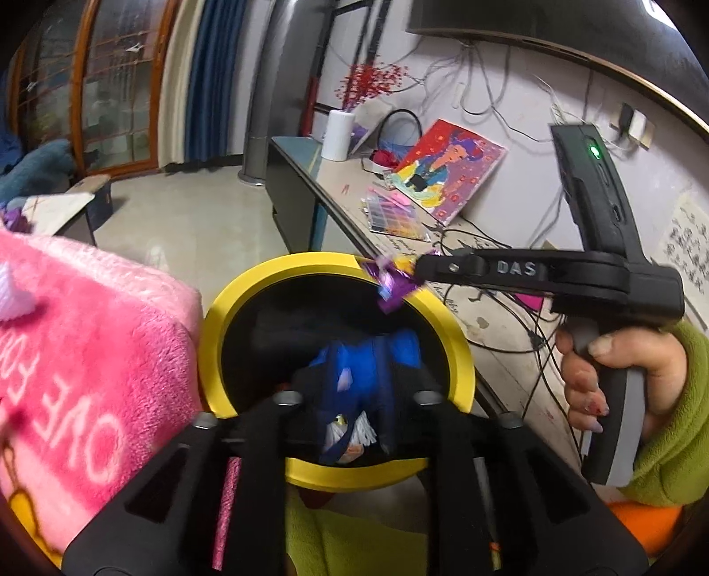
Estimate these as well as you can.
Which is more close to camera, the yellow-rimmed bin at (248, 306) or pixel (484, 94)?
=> the yellow-rimmed bin at (248, 306)
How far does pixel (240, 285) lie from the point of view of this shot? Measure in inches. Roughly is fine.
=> Somewhere near 11in.
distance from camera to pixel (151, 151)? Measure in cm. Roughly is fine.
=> About 149cm.
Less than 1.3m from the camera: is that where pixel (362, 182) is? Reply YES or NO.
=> YES
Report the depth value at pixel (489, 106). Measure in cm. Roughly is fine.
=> 60cm, roughly.
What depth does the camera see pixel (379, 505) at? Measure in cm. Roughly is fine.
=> Around 51cm.
